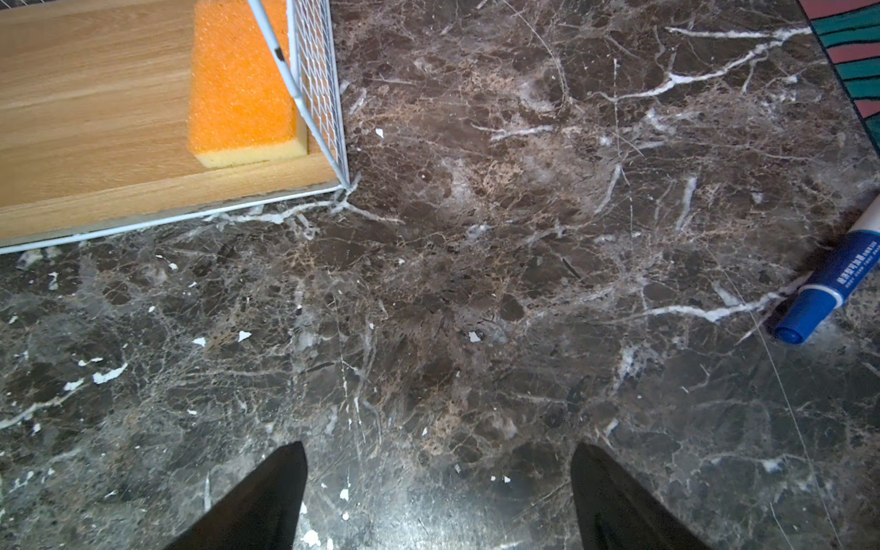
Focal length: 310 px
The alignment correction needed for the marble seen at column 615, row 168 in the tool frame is 135 millimetres right and 57 millimetres up.
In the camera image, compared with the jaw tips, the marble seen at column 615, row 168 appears higher.
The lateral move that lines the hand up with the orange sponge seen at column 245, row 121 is 119 millimetres left.
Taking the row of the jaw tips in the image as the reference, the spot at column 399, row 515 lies below it.
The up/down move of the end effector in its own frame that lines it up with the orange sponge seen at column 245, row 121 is 86 millimetres up.
